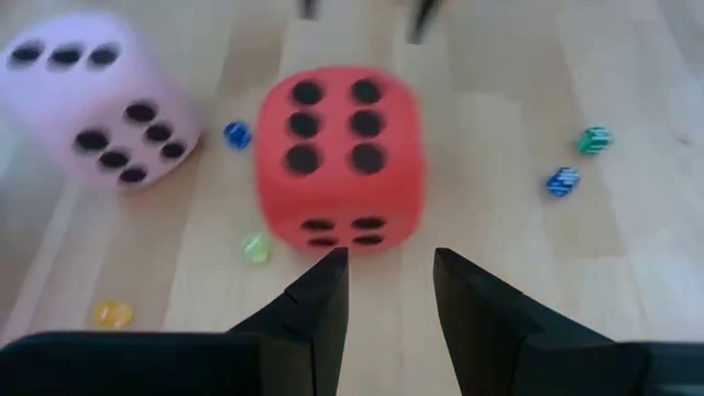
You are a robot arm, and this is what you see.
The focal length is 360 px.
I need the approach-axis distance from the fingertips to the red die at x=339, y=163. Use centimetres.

6

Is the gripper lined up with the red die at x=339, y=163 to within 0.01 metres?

No.

